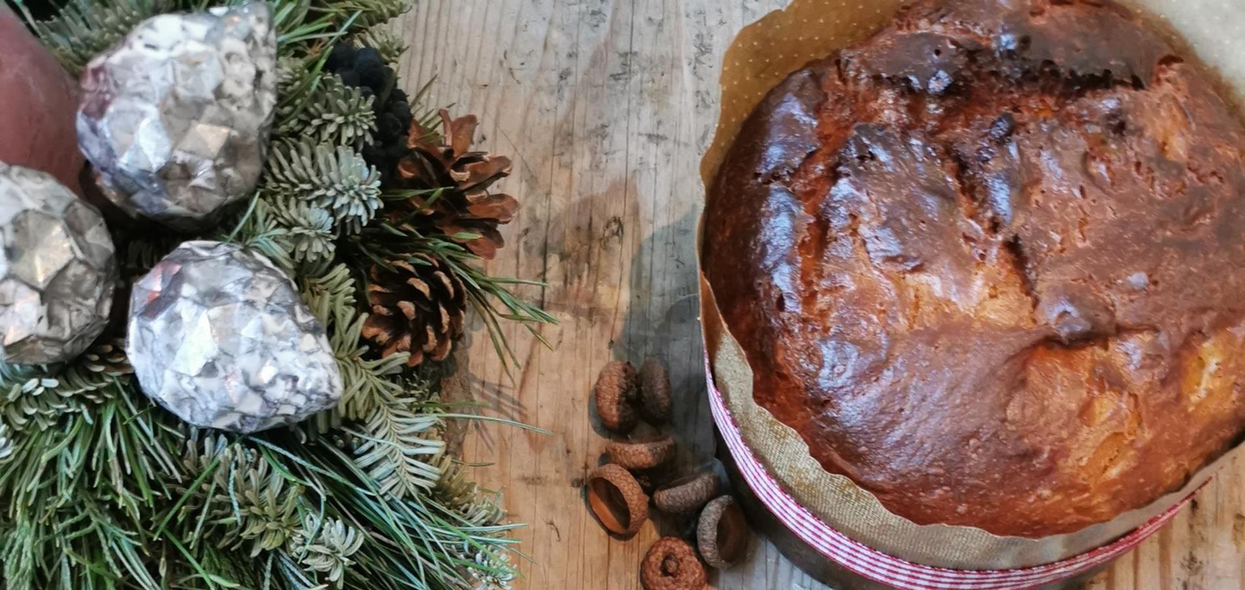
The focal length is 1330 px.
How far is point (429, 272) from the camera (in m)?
0.447
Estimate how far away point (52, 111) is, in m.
0.364
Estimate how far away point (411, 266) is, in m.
0.442
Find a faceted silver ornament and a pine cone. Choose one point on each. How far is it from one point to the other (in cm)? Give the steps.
Faceted silver ornament: pixel (229, 341), depth ≈ 35.2 cm
Pine cone: pixel (457, 184), depth ≈ 46.1 cm
Difference in the image plane ≈ 6.9 cm
Depth difference = 46.1 − 35.2 = 10.9 cm
Straight-line distance = √(difference in the image plane² + depth difference²) = √(6.9² + 10.9²) = 12.9 cm
